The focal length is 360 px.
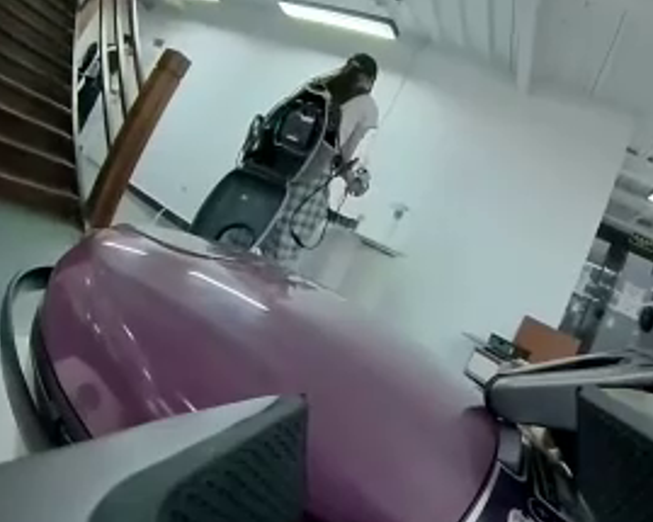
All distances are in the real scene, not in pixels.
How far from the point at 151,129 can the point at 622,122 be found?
11.307ft

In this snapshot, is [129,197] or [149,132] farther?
[129,197]

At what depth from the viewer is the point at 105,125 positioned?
2.45m

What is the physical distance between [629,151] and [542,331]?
6.914 ft

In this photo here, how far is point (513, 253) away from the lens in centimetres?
242.8

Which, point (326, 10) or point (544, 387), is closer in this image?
point (544, 387)

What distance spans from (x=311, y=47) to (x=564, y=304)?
3.27 meters

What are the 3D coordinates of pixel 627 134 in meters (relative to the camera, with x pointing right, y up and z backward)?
(2.255, 0.950, -2.062)

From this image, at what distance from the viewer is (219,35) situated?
3.90m

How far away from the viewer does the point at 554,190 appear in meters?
2.31

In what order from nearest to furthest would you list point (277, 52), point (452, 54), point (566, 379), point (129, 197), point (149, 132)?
1. point (566, 379)
2. point (149, 132)
3. point (452, 54)
4. point (277, 52)
5. point (129, 197)

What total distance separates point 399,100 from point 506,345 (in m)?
2.15

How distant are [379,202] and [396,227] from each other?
249 mm

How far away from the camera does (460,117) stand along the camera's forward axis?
104.43 inches

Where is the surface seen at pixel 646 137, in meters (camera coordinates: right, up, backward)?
(2.670, 1.029, -2.212)

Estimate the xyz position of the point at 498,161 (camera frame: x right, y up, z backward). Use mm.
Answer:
(1290, 757, -2504)

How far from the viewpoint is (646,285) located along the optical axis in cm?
393.6

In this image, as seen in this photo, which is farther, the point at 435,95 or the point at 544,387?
the point at 435,95

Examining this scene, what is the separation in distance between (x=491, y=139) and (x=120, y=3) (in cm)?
353.1

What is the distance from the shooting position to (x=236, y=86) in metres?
3.68

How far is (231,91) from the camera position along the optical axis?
12.131 feet

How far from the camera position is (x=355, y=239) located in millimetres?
2602

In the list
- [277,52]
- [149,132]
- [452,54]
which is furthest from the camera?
[277,52]
